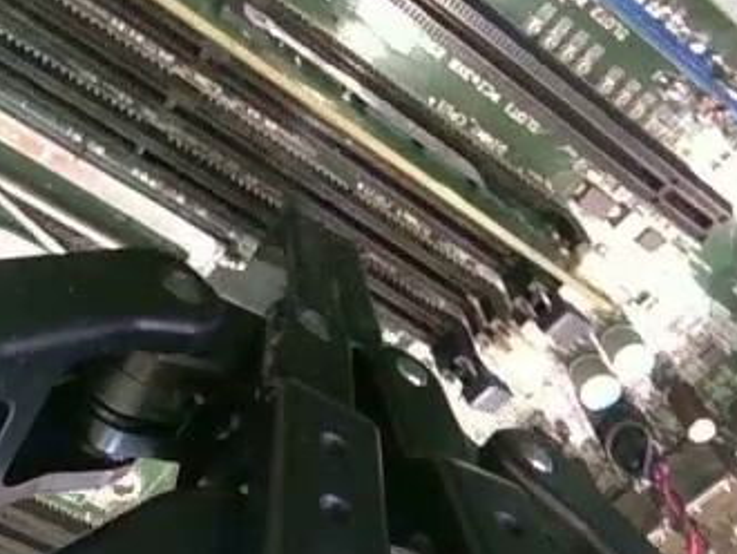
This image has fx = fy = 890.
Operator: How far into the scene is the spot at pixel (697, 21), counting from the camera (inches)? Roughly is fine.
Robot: 4 inches, roughly.
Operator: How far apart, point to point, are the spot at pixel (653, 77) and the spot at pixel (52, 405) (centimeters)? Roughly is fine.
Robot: Just about 12 centimeters.
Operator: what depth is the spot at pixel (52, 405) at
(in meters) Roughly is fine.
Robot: I'd estimate 0.10 meters.
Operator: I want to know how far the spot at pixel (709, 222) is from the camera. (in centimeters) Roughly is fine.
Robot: I'd estimate 17 centimeters.
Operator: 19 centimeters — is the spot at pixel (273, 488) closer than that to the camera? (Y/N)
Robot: Y.
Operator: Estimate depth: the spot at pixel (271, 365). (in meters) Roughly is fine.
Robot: Around 0.11 meters.
